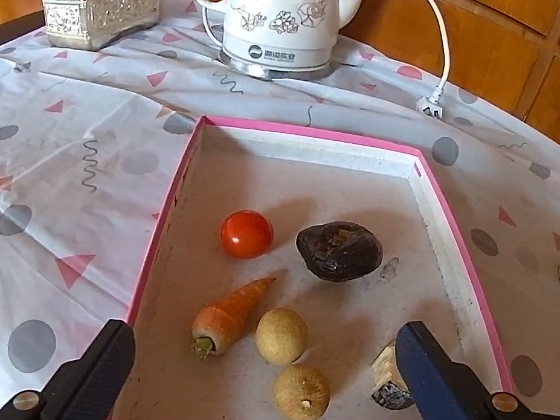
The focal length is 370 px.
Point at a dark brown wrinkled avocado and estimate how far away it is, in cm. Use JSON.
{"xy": [339, 251], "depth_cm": 19.7}
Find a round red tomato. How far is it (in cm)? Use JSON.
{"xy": [244, 231], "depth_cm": 20.8}
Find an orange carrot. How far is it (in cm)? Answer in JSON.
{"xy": [218, 324], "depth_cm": 16.6}
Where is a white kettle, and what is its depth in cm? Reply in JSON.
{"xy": [285, 8], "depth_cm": 36.9}
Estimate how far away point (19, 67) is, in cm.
40.0
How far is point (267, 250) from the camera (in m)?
0.23
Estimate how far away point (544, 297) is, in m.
0.24
